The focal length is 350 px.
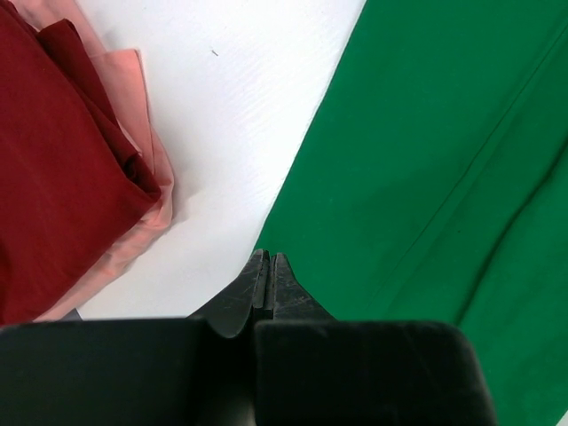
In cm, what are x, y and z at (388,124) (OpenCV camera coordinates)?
(6.8, -6.2, 23.1)

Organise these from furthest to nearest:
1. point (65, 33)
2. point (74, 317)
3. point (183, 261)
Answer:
point (74, 317) > point (183, 261) > point (65, 33)

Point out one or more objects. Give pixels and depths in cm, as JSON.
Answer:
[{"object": "pale pink t-shirt", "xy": [124, 80], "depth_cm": 28.3}, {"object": "dark red t-shirt", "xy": [53, 177], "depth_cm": 25.0}]

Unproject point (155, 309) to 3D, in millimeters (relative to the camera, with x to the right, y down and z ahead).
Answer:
(-126, 88, 333)

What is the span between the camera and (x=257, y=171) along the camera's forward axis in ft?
0.887

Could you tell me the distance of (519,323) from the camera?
23.0cm

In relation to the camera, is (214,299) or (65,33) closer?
(214,299)

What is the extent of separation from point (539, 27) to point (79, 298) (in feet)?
1.374

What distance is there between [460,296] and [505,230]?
54mm

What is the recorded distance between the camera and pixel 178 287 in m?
0.318

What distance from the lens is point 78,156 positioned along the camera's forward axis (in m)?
0.238

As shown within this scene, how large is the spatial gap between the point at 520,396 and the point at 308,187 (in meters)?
0.208

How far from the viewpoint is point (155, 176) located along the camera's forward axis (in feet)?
0.940

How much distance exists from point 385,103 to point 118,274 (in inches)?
11.00

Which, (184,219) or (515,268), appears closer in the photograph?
(515,268)

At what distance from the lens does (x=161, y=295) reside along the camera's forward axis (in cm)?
32.7

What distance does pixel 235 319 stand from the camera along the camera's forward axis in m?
0.076

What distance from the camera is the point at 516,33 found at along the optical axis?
19.7 cm
